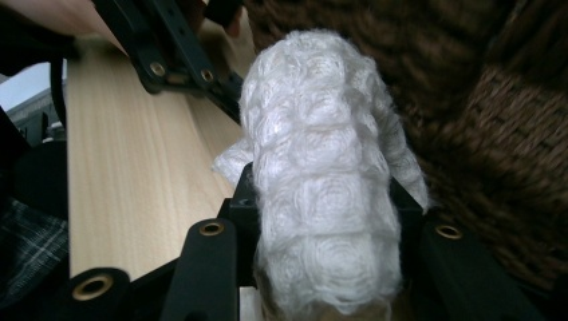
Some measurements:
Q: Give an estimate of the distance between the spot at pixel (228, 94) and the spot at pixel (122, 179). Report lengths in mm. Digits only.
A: 83
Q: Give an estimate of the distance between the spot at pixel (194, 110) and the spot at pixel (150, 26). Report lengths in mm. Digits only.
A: 64
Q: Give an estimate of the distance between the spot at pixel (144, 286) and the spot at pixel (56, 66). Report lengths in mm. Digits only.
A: 302
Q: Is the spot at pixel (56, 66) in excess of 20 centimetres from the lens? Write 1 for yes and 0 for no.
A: 1
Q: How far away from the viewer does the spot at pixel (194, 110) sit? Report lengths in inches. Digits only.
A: 8
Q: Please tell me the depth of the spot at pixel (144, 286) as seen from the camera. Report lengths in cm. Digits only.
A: 6
